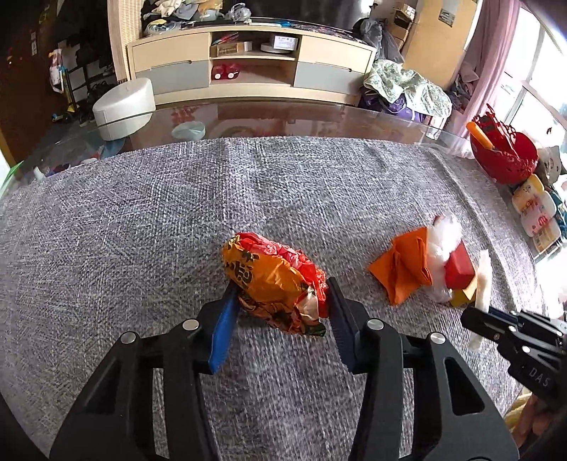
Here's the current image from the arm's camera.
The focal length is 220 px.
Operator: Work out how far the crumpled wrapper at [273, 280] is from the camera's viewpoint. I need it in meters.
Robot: I'd say 0.098 m.
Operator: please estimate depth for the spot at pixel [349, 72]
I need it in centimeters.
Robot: Somewhere near 108.4 cm.
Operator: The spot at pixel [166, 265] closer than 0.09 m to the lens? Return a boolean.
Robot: False
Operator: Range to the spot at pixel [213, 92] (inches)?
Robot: Approximately 42.6 in.
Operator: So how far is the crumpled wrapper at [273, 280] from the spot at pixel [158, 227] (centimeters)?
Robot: Estimated: 11.1 cm.
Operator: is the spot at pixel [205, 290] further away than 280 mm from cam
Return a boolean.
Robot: False
